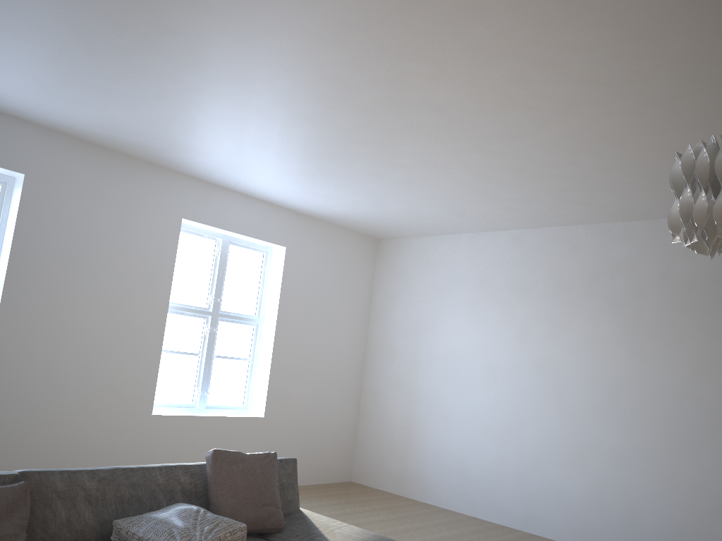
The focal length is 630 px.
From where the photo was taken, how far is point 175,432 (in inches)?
214

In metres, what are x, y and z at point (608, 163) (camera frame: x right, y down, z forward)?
(1.63, -0.77, 4.12)

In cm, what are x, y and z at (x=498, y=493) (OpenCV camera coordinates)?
(127, 198, 581)

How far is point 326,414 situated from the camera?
6.77m

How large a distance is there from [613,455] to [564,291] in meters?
1.47

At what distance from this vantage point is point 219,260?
6.03 m

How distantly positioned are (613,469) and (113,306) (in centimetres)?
429

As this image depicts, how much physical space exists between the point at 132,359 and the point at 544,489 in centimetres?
372

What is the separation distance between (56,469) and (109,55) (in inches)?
84.2

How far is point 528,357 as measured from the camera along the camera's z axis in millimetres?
5841

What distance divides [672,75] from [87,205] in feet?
13.5

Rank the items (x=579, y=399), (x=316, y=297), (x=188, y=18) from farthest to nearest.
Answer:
(x=316, y=297), (x=579, y=399), (x=188, y=18)

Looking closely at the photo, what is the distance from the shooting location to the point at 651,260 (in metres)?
5.24

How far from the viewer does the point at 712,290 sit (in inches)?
192

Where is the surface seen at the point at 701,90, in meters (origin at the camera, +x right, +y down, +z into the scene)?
(1.65, -0.92, 3.02)

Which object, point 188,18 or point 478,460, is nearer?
point 188,18

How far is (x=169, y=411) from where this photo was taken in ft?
18.5

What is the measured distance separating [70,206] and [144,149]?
71cm

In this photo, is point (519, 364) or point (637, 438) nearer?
point (637, 438)

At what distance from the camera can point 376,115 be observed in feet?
12.3

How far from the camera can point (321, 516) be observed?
3287 millimetres

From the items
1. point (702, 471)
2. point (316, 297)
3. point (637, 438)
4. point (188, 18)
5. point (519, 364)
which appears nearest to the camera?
point (188, 18)

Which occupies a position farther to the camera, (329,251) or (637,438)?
(329,251)
